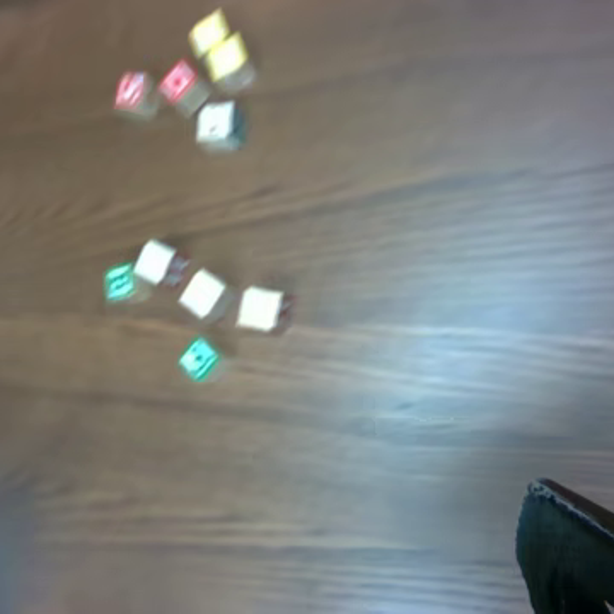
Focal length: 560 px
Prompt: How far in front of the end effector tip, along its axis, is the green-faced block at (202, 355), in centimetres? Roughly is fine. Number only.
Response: 33

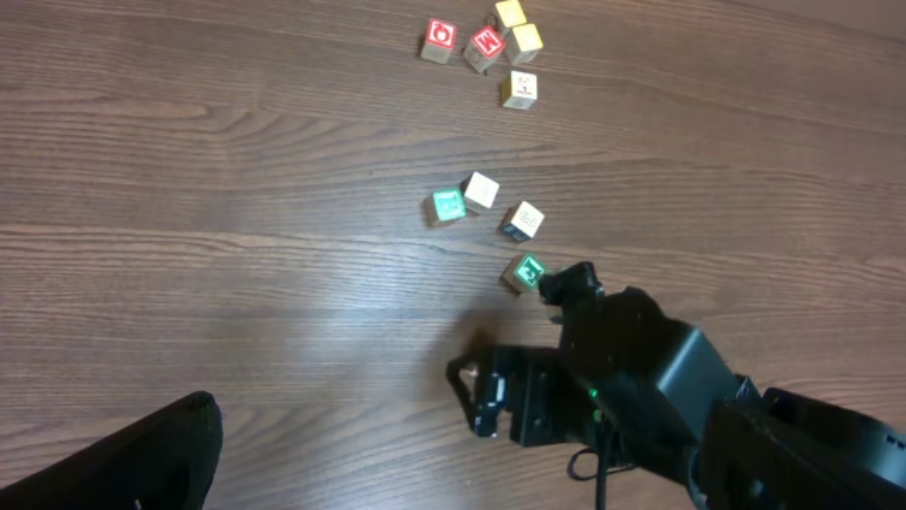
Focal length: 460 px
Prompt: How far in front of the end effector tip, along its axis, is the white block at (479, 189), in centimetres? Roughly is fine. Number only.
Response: 39

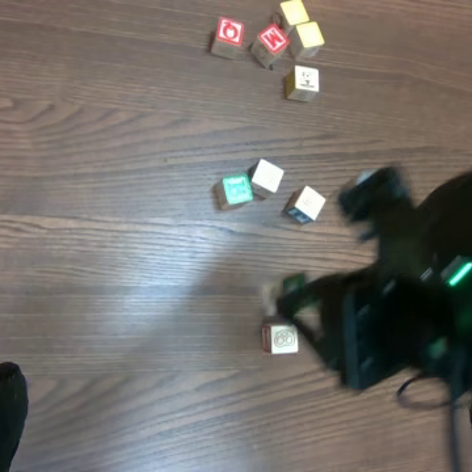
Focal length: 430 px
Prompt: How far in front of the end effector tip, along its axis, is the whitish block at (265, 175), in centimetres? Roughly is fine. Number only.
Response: 39

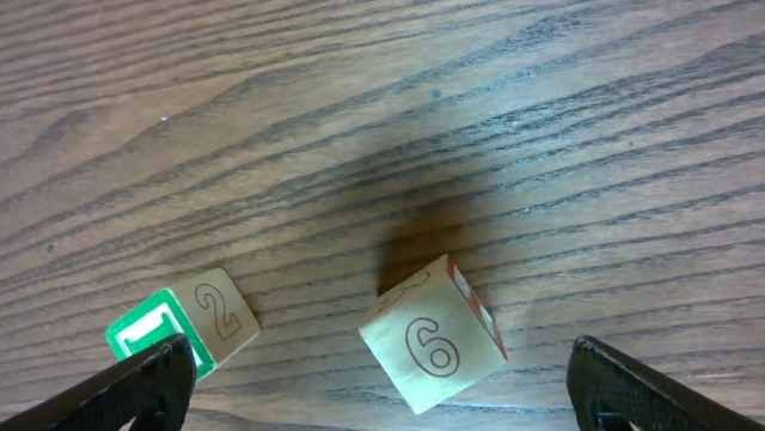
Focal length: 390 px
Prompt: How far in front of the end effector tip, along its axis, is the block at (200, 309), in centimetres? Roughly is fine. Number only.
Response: 3

